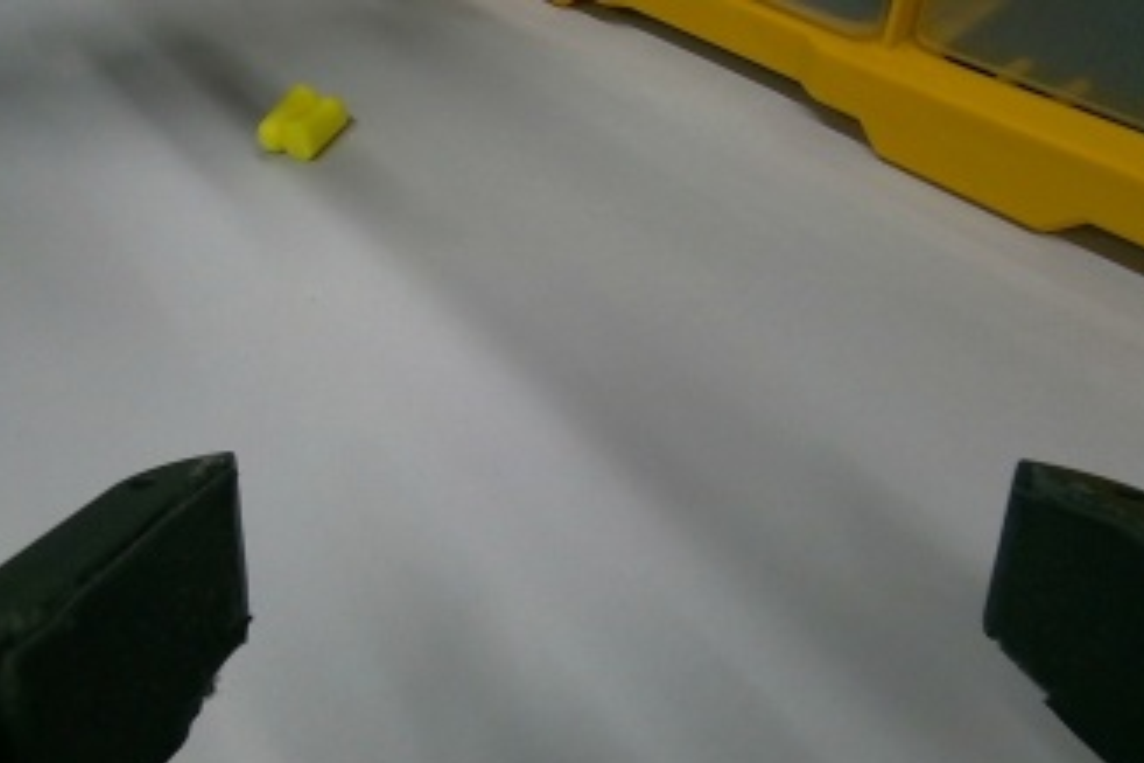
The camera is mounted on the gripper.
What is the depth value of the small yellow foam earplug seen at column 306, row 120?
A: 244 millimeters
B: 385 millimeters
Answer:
A: 244 millimeters
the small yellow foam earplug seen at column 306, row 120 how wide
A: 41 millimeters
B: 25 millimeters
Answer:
B: 25 millimeters
